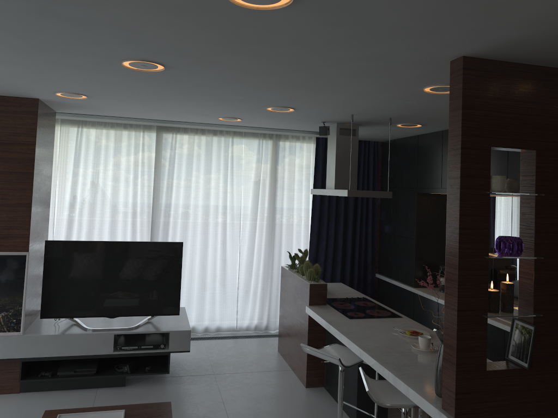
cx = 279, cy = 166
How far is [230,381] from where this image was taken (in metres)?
4.56

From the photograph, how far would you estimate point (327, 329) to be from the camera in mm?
3939

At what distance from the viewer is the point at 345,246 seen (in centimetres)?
648

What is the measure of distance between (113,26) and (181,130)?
3.85 m

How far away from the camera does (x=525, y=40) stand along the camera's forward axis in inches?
85.1

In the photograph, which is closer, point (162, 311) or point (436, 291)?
point (162, 311)

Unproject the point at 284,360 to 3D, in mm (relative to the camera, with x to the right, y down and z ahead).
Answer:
(56, 2096, 5182)

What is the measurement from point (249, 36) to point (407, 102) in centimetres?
185

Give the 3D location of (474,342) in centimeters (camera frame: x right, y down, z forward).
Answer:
(97, 87, 238)

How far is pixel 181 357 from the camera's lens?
5.15m

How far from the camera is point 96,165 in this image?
573 centimetres

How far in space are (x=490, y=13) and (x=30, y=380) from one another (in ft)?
14.5

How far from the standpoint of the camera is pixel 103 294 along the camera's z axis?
4463mm

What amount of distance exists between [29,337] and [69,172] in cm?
216

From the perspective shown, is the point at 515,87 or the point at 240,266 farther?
the point at 240,266

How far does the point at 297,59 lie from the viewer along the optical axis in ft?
8.61

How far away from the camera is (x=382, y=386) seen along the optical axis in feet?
9.91

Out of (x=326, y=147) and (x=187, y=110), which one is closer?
(x=187, y=110)

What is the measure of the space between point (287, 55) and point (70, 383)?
3549mm

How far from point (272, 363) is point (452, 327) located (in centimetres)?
312

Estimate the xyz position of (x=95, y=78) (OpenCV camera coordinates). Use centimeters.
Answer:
(-127, -61, 332)

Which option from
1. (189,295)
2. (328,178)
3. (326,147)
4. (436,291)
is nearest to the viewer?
(328,178)

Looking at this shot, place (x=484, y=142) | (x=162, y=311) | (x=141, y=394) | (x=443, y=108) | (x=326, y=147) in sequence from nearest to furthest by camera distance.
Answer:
(x=484, y=142), (x=443, y=108), (x=141, y=394), (x=162, y=311), (x=326, y=147)
